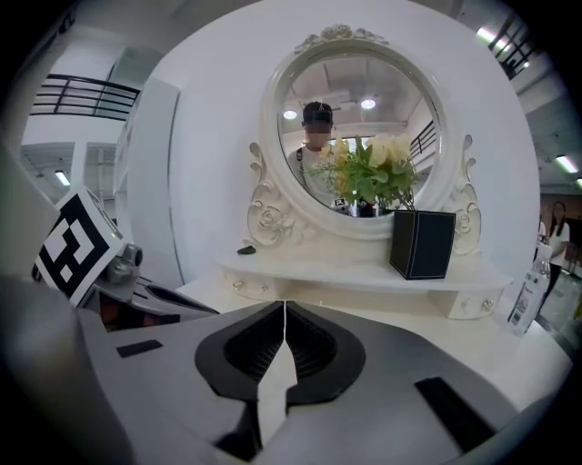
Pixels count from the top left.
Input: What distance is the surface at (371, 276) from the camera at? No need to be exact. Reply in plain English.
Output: The surface at (371, 276) lies at roughly 226 mm from the camera.
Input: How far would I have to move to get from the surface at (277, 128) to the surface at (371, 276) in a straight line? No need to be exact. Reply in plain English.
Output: A straight line from the surface at (277, 128) to the surface at (371, 276) would be 450 mm long.
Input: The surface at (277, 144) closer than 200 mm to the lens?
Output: nope
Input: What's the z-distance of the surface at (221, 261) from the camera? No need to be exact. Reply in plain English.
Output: The range from the camera to the surface at (221, 261) is 342 mm.
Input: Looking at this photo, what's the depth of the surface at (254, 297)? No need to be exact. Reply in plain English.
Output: The image puts the surface at (254, 297) at a depth of 309 mm.
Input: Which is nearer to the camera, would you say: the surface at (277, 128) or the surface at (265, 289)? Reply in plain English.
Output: Looking at the surface at (277, 128) and the surface at (265, 289), the camera sits closer to the surface at (265, 289).
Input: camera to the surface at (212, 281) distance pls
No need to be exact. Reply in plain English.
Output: The depth of the surface at (212, 281) is 398 mm.
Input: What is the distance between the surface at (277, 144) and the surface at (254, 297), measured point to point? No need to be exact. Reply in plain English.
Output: Measured point to point, the surface at (277, 144) and the surface at (254, 297) are 410 mm apart.
